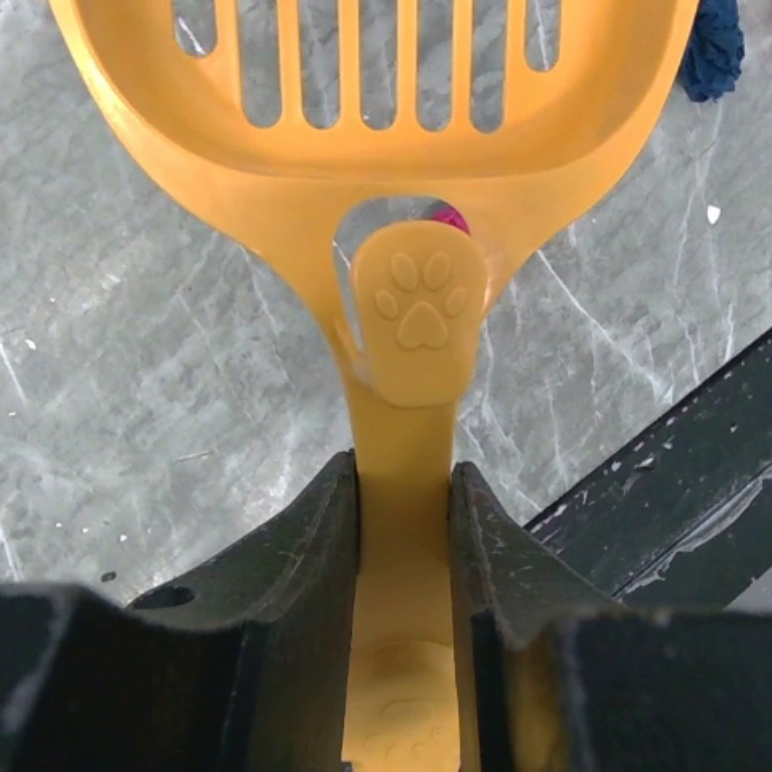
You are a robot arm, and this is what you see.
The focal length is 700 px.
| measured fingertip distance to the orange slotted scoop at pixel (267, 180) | 6.6 centimetres |
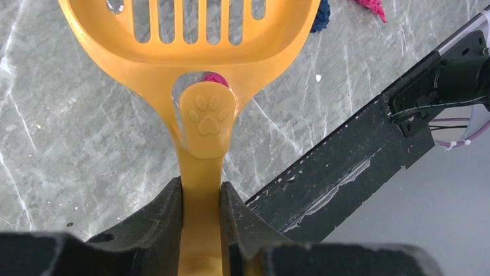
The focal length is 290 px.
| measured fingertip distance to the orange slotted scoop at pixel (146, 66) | 6.6 centimetres |
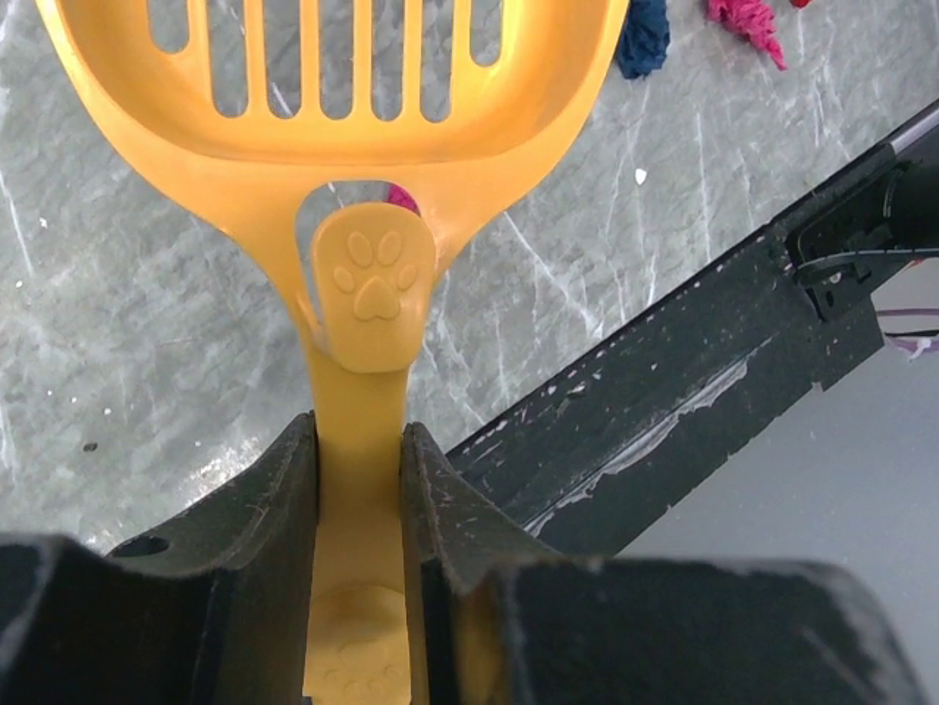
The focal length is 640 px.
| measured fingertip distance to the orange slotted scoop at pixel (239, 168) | 6.6 centimetres |
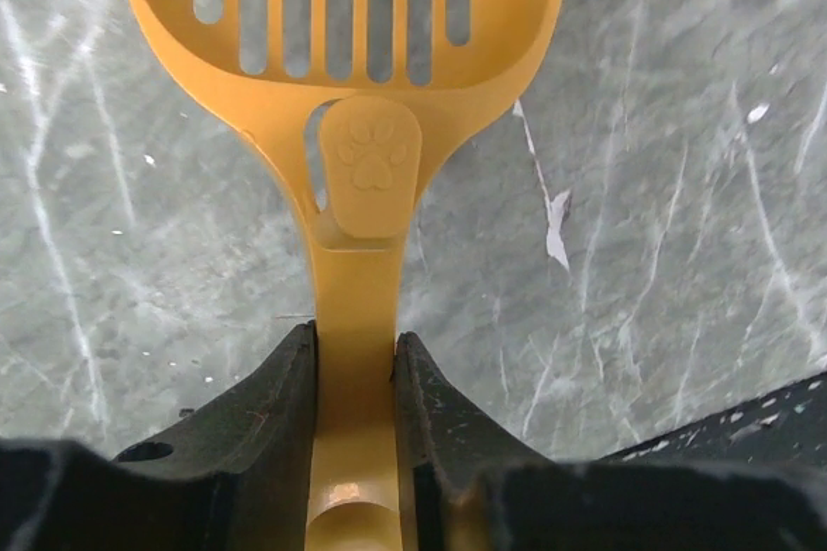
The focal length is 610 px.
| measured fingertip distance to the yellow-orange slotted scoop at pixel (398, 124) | 5.7 centimetres |
